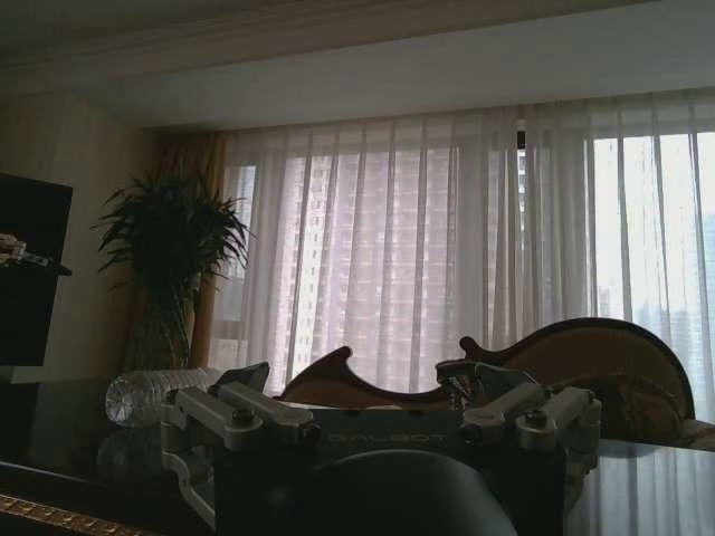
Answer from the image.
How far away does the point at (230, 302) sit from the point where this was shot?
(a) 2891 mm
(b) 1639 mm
a
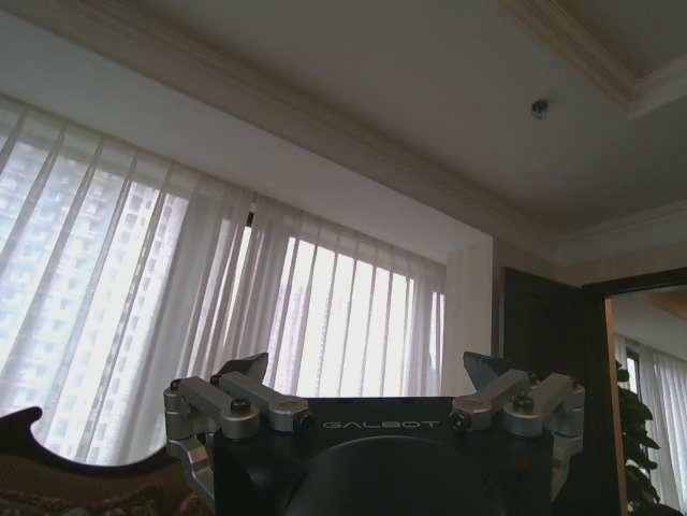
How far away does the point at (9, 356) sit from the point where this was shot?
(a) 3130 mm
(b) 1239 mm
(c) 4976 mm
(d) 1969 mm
d
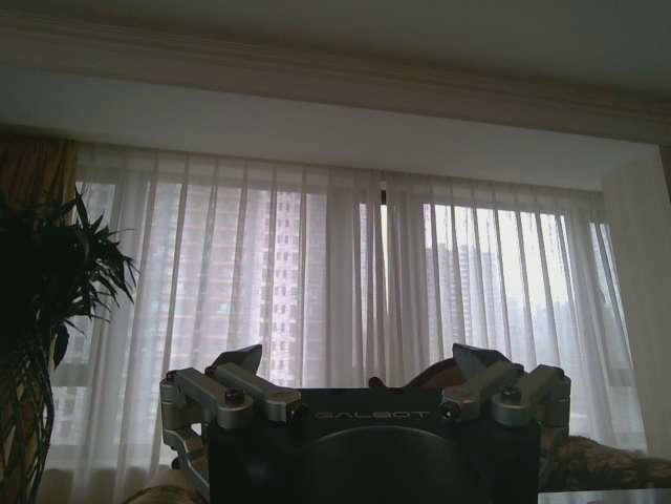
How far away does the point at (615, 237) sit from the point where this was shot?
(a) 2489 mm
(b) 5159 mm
a
